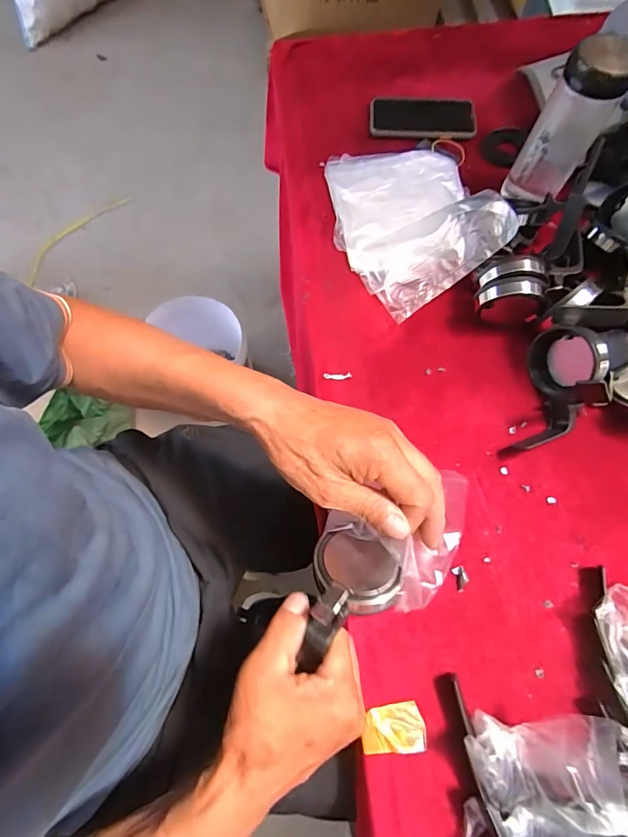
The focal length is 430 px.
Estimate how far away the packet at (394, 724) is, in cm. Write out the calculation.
Opposite edges: (362, 732), (426, 732)
Actual size parallel to the image plane ≈ 5.3 cm
Size in the image = 426 − 362 = 64 px
Distance = focal length × actual size ÷ size in the image = 430 × 5.3 ÷ 64 = 35.6 cm
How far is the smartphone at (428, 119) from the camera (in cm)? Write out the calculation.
Opposite edges: (368, 117), (476, 120)
Actual size parallel to the image plane ≈ 15.1 cm
Size in the image = √((476 − 368)² + (120 − 117)²) = 108 px
Distance = focal length × actual size ÷ size in the image = 430 × 15.1 ÷ 108 = 60.1 cm
